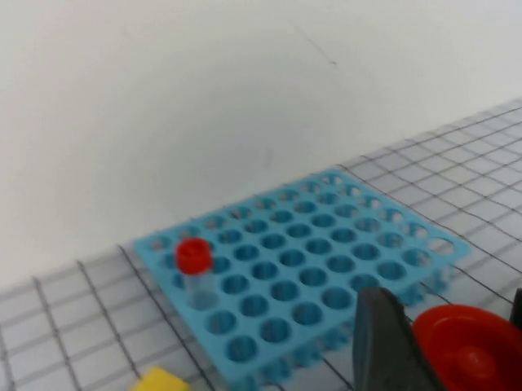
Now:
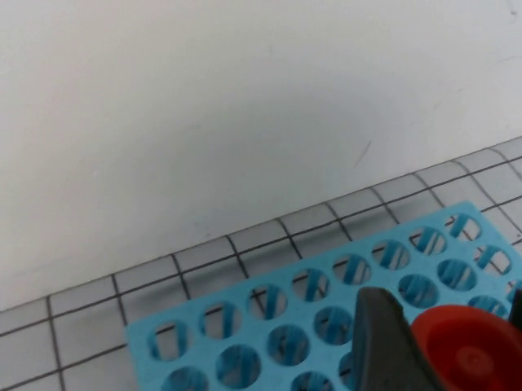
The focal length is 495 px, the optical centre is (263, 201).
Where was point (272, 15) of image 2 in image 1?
[192, 68]
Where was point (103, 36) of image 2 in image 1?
[104, 82]
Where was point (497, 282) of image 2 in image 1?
[349, 200]
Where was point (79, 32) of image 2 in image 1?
[92, 81]
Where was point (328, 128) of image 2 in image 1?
[242, 139]
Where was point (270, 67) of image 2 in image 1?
[197, 98]
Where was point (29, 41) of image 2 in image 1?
[68, 86]
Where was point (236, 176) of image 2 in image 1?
[189, 173]
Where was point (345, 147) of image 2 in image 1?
[257, 153]
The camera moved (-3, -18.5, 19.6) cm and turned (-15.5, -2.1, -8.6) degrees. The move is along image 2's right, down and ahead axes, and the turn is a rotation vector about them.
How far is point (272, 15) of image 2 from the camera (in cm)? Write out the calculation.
Match in image 1: (192, 68)
Lens distortion: small
Without the rotation = (192, 68) rotated by (15.5, 2.1, 8.6) degrees = (237, -99)
Disparity in y = -99 - 15 = -114 px
Pixels from centre = -99 - 201 = -300 px
Depth = (focal length * move down - pixels from centre * move ahead) / disparity = (495 * (-18.5) - (-300) * 19.6) / (-114) = (-9157.5 - (-5880)) / (-114) = -3277.5 / (-114) = 28.8 cm
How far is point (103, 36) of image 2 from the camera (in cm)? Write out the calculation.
Match in image 1: (104, 82)
Lens distortion: small
Without the rotation = (104, 82) rotated by (15.5, 2.1, 8.6) degrees = (139, -96)
Disparity in y = -96 - 36 = -132 px
Pixels from centre = -96 - 201 = -297 px
Depth = (focal length * move down - pixels from centre * move ahead) / disparity = (495 * (-18.5) - (-297) * 19.6) / (-132) = (-9157.5 - (-5821.2)) / (-132) = -3336.3 / (-132) = 25.3 cm
